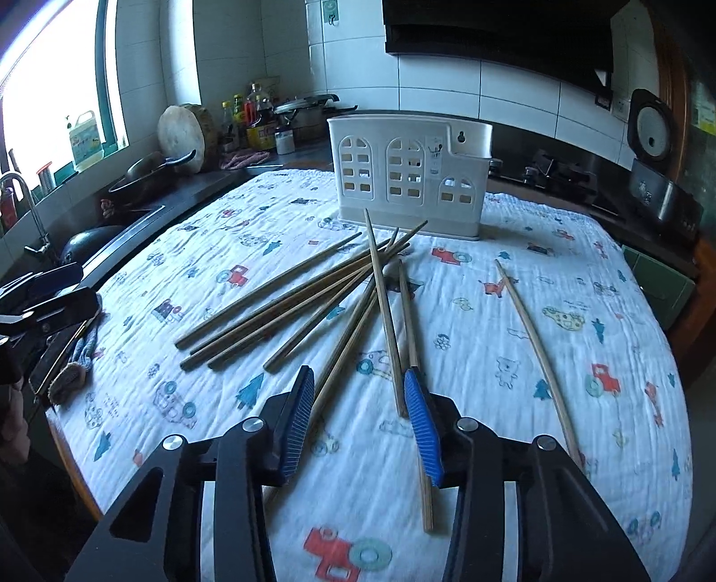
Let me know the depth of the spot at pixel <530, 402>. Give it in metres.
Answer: About 0.159 m from the camera.
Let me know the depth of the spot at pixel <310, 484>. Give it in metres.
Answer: About 0.134 m from the camera.
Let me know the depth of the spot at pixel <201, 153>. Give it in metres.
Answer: About 0.728 m from the camera.
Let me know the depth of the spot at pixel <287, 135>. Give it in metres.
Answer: About 0.804 m from the camera.
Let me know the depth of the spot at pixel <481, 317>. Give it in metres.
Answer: About 0.222 m from the camera.
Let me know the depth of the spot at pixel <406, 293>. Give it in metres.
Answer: About 0.241 m from the camera.
